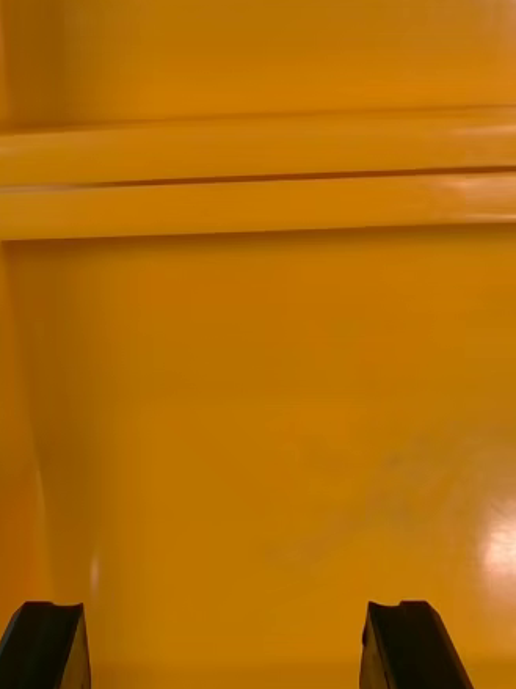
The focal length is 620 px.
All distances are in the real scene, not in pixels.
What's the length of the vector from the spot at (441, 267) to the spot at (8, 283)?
Around 181 millimetres
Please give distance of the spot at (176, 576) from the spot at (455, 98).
Around 248 millimetres
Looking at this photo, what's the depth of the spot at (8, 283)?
Around 253 millimetres
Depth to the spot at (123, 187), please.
Around 183 millimetres
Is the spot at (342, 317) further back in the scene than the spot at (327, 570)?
Nope
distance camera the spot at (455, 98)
Around 240 millimetres
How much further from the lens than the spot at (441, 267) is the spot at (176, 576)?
Around 43 millimetres
